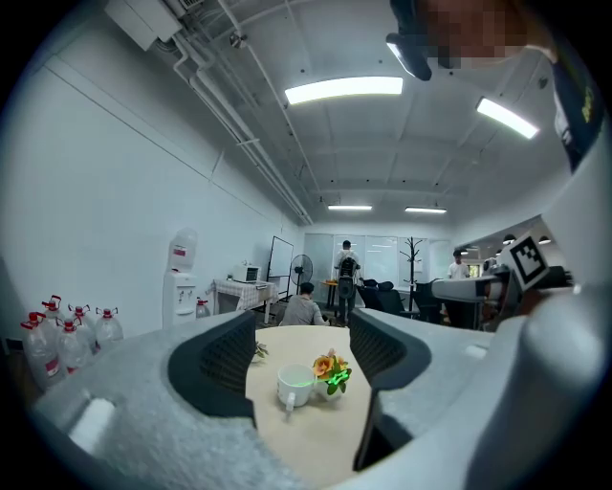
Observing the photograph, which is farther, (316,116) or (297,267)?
(297,267)

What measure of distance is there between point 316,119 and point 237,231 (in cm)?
250.6

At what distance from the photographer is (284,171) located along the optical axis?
3.490m

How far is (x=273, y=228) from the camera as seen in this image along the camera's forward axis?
3.568 m

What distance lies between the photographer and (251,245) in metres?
2.729

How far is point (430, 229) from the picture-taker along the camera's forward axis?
160.04 inches

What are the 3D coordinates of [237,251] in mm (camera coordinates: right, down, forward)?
(-1201, 157, 2392)

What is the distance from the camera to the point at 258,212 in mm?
2926

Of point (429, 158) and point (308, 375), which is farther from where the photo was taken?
point (429, 158)

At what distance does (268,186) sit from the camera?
322.7 centimetres

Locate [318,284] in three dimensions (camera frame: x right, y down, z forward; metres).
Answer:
(0.427, 1.430, 4.744)

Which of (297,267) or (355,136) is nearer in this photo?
(355,136)

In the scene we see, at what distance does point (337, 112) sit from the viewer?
6.622 feet

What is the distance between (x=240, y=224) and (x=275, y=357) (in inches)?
92.36

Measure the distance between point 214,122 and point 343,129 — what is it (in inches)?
90.28

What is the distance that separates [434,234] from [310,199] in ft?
14.604

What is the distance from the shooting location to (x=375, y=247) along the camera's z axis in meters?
4.509
